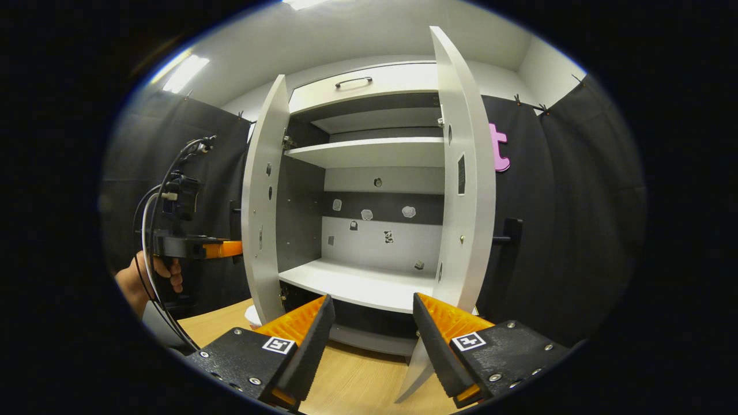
So how far is the point at (357, 207) from the point at (302, 246)? Report lengths in metres. Leave out the unit.
Answer: 0.276
Range to the point at (227, 236)? Report lengths in metres. Leave out the unit.
Answer: 0.775
What's the straight distance from the point at (228, 208) over to the point at (298, 167)? Report lengths in metres. Leave out the unit.
Answer: 0.560
Tell me which of the point at (357, 207) and the point at (298, 167) sits nearer to the lens.
Answer: point at (298, 167)
How far back from the point at (437, 334) is the point at (302, 246) along the optical axis? Report lengths in metres. Leave out the unit.
Answer: 0.590
I want to know how far the point at (227, 236) is from the point at (437, 334). Report lengths in metres. Leave out the unit.
Answer: 1.075
I want the one farther from the camera, the point at (488, 247) or the point at (228, 208).
Answer: point at (228, 208)
